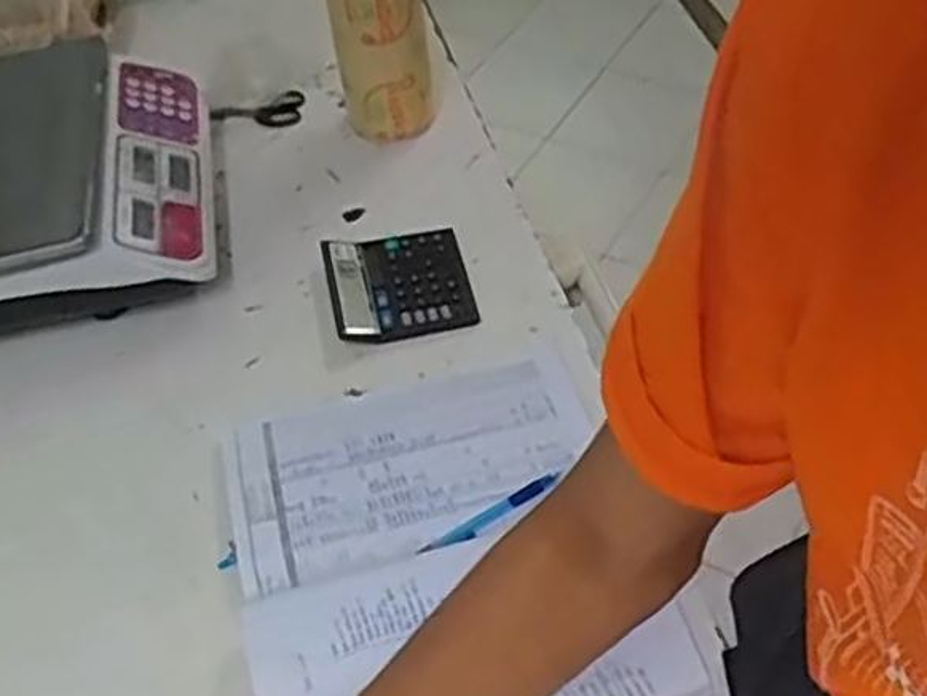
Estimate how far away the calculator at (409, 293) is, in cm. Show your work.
Edge pixels: (329, 297), (467, 273)
True span ≈ 13.0 cm
Span in pixels = √((467 − 329)² + (297 − 273)²) = 140 px
Focal length ≈ 1010 px
Distance from the camera = focal length × true span ÷ span in pixels = 1010 × 13.0 ÷ 140 = 93.8 cm
